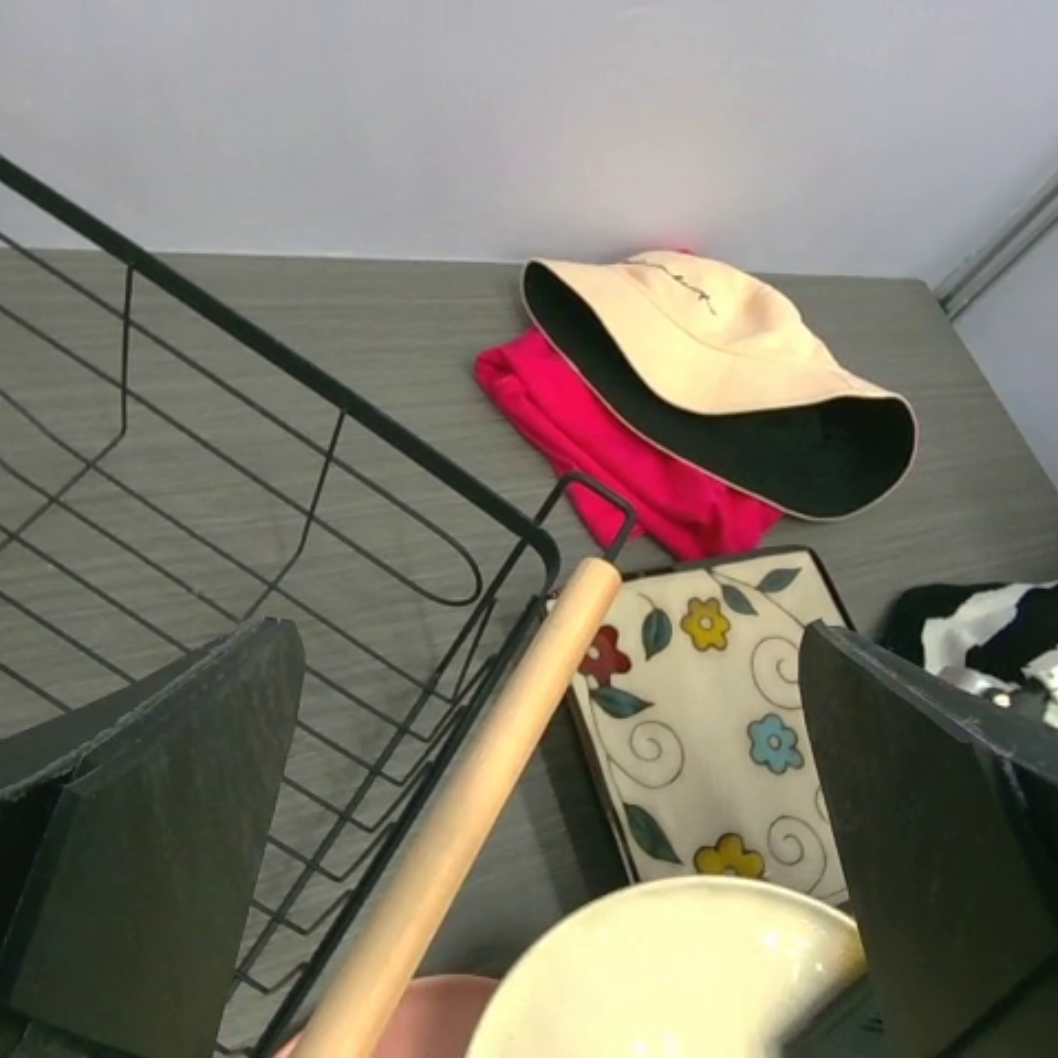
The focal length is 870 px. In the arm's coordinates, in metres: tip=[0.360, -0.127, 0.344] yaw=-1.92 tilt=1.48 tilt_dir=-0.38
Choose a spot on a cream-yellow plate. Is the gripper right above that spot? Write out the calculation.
Cream-yellow plate: pixel (677, 968)
Where the gripper would land: (312, 942)
Gap right in the image ≈ 0.137 m
Gap up in the image ≈ -0.018 m
Image right, in the arm's axes = (cos(yaw), sin(yaw)) = (cos(-1.92), sin(-1.92)) = (-0.342, -0.940)
Image up, in the arm's axes = (-sin(yaw), cos(yaw)) = (0.940, -0.342)
Move = gap right × image right + gap up × image up = 0.137 × (-0.342, -0.940) + (-0.018) × (0.940, -0.342) = (-0.064, -0.123) m
New position = tip + move = (0.360, -0.127) + (-0.064, -0.123) = (0.296, -0.250) m
Length of the move = √((-0.064)² + (-0.123)²) = 0.139 m
Lined up (within 0.02 m)? 0.139 ≥ 0.02, so no
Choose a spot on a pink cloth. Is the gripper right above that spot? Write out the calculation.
Pink cloth: pixel (691, 512)
Where the gripper would land: (312, 942)
Gap right in the image ≈ 0.204 m
Gap up in the image ≈ 0.271 m
Image right, in the arm's axes = (cos(yaw), sin(yaw)) = (cos(-1.92), sin(-1.92)) = (-0.342, -0.940)
Image up, in the arm's axes = (-sin(yaw), cos(yaw)) = (0.940, -0.342)
Move = gap right × image right + gap up × image up = 0.204 × (-0.342, -0.940) + 0.271 × (0.940, -0.342) = (0.185, -0.284) m
New position = tip + move = (0.360, -0.127) + (0.185, -0.284) = (0.545, -0.411) m
Length of the move = √(0.185² + (-0.284)²) = 0.339 m
Lined up (within 0.02 m)? 0.339 ≥ 0.02, so no
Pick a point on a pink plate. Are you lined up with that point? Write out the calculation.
Pink plate: pixel (441, 1008)
Where the gripper would land: (312, 942)
Gap right in the image ≈ 0.061 m
Gap up in the image ≈ -0.026 m
Image right, in the arm's axes = (cos(yaw), sin(yaw)) = (cos(-1.92), sin(-1.92)) = (-0.342, -0.940)
Image up, in the arm's axes = (-sin(yaw), cos(yaw)) = (0.940, -0.342)
Move = gap right × image right + gap up × image up = 0.061 × (-0.342, -0.940) + (-0.026) × (0.940, -0.342) = (-0.045, -0.048) m
New position = tip + move = (0.360, -0.127) + (-0.045, -0.048) = (0.315, -0.175) m
Length of the move = √((-0.045)² + (-0.048)²) = 0.066 m
Lined up (within 0.02 m)? 0.066 ≥ 0.02, so no
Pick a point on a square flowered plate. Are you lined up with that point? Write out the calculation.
Square flowered plate: pixel (686, 699)
Where the gripper would land: (312, 942)
Gap right in the image ≈ 0.184 m
Gap up in the image ≈ 0.131 m
Image right, in the arm's axes = (cos(yaw), sin(yaw)) = (cos(-1.92), sin(-1.92)) = (-0.342, -0.940)
Image up, in the arm's axes = (-sin(yaw), cos(yaw)) = (0.940, -0.342)
Move = gap right × image right + gap up × image up = 0.184 × (-0.342, -0.940) + 0.131 × (0.940, -0.342) = (0.060, -0.218) m
New position = tip + move = (0.360, -0.127) + (0.060, -0.218) = (0.420, -0.345) m
Length of the move = √(0.060² + (-0.218)²) = 0.226 m
Lined up (within 0.02 m)? 0.226 ≥ 0.02, so no
